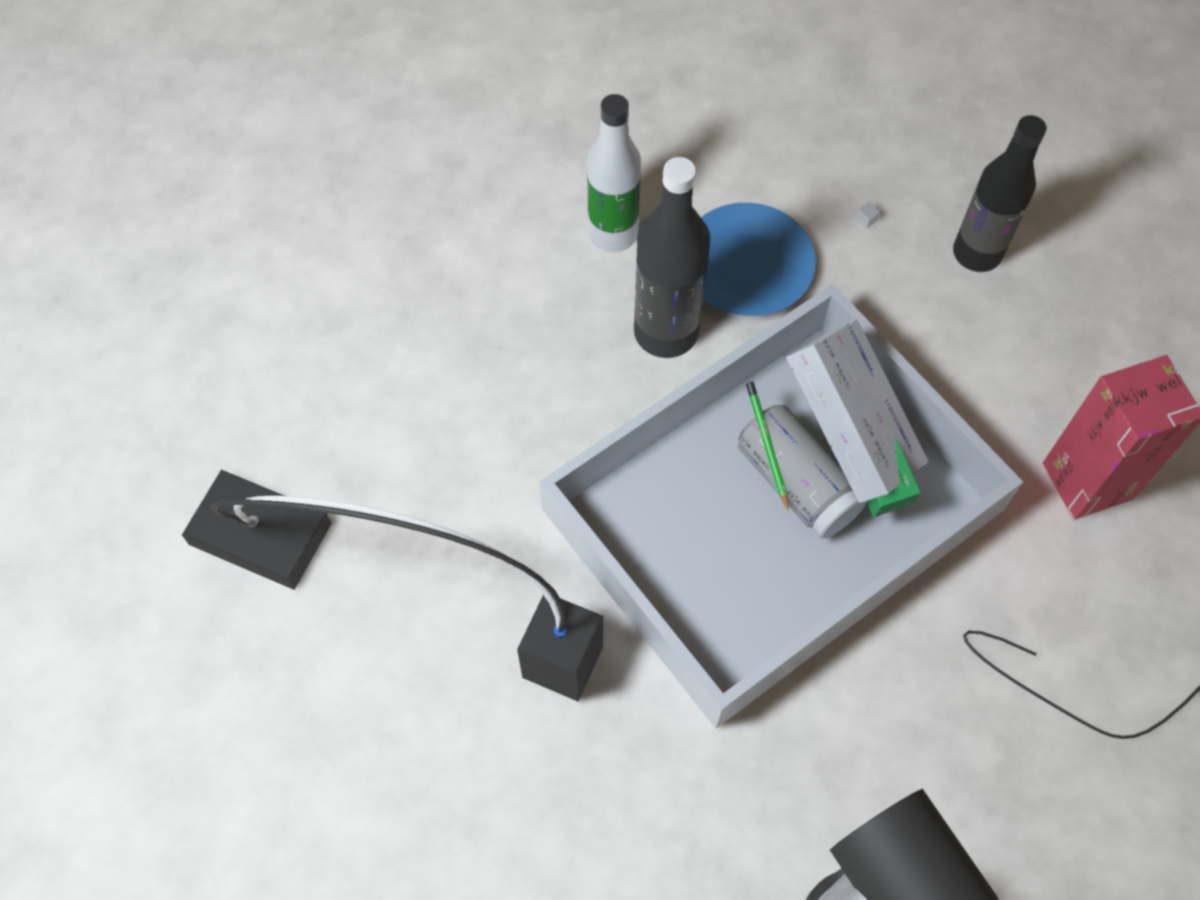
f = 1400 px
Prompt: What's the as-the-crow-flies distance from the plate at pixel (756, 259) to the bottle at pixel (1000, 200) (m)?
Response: 0.29 metres.

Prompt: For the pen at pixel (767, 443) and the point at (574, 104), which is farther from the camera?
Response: The point at (574, 104).

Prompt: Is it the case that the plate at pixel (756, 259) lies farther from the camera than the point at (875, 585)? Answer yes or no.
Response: Yes.

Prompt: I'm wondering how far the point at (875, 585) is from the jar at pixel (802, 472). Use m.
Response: 0.14 metres.

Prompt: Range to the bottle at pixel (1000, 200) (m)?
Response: 1.52 metres.

